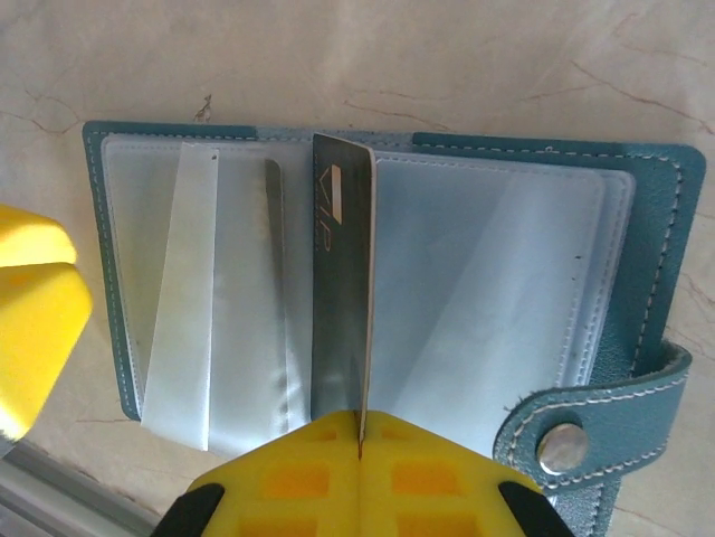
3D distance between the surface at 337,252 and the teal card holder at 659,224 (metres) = 0.068
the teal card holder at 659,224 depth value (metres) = 0.091
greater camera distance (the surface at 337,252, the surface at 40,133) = surface at 40,133
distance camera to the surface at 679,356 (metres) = 0.093
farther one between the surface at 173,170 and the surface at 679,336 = surface at 173,170
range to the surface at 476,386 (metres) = 0.110
